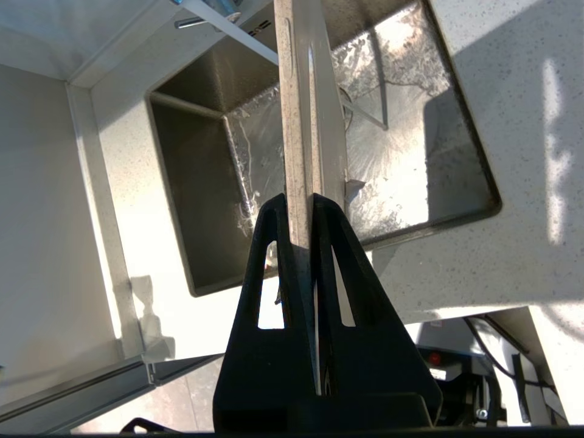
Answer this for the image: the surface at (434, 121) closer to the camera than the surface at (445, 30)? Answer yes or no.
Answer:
no
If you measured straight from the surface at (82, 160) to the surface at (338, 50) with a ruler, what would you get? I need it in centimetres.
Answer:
My estimate is 58.6 cm.
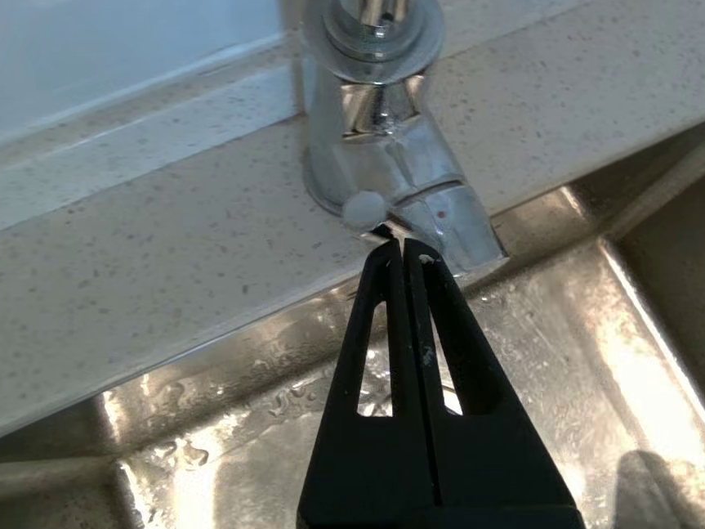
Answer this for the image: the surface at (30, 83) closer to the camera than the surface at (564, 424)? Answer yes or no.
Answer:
yes
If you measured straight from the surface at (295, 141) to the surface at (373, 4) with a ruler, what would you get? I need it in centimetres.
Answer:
My estimate is 12.8 cm.
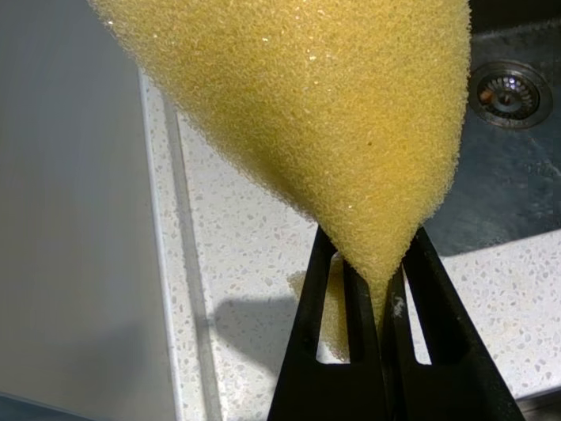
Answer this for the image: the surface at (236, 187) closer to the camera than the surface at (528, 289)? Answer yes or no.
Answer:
no
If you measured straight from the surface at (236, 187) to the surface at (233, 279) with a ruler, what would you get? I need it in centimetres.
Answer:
My estimate is 7.3 cm.
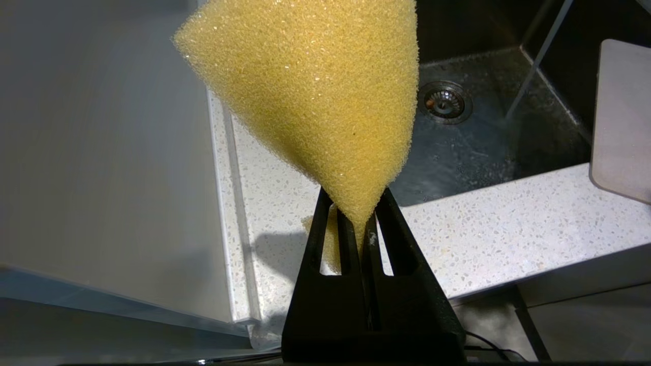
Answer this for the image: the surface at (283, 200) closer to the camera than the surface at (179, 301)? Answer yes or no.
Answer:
no
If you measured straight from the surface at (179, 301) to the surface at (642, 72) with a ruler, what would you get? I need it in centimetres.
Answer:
My estimate is 60.6 cm.
